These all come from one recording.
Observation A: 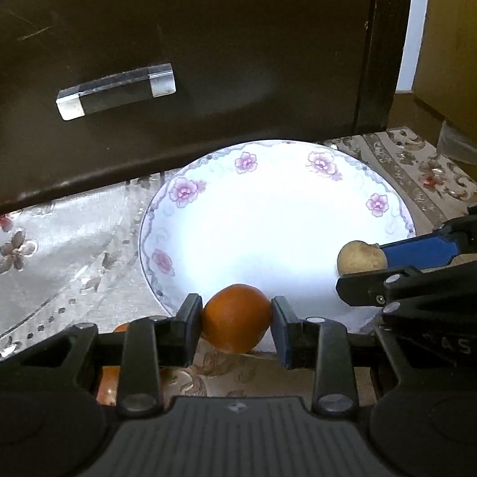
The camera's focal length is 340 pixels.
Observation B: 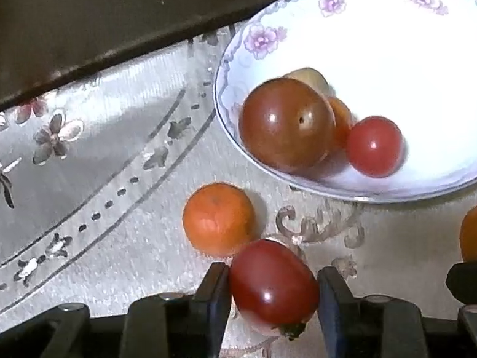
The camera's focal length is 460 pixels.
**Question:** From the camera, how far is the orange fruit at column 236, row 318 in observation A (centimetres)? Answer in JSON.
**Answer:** {"estimate_cm": 13.4}

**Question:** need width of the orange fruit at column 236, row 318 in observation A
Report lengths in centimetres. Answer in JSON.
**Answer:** {"estimate_cm": 2.8}

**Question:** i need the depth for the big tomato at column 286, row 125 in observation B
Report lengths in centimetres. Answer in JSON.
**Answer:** {"estimate_cm": 18.2}

